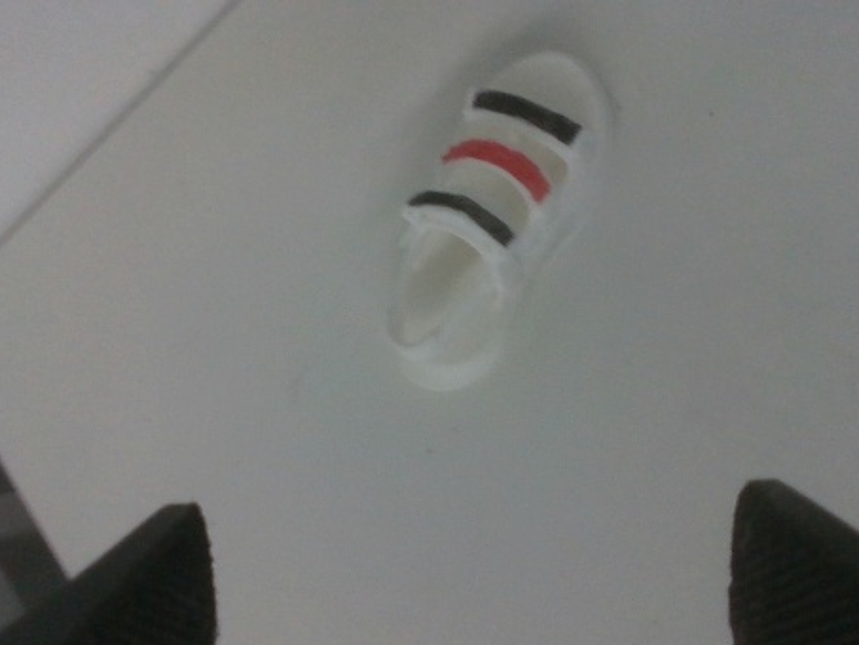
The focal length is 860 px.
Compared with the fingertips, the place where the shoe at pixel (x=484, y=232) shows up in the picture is higher.
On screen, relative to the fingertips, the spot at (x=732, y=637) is lower.
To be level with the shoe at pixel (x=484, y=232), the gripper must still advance 7 inches.
